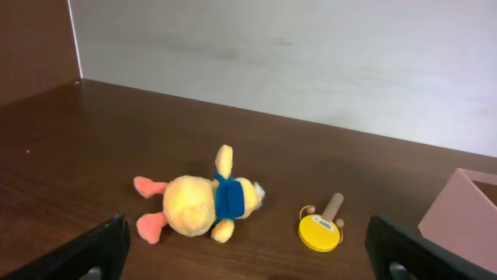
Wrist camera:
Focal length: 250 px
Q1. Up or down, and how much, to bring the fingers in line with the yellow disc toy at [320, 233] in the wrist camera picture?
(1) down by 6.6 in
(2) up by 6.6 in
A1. 1

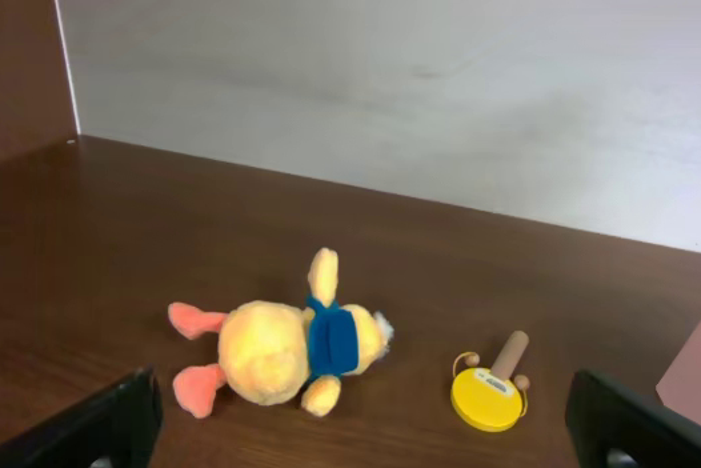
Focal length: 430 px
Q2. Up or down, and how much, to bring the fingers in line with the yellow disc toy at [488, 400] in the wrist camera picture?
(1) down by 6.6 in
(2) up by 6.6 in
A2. 1

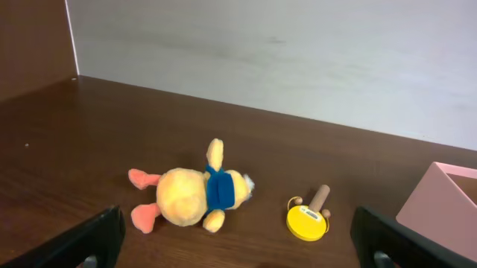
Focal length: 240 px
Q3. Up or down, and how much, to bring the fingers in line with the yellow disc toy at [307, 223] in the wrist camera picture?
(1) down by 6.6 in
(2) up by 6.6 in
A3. 1

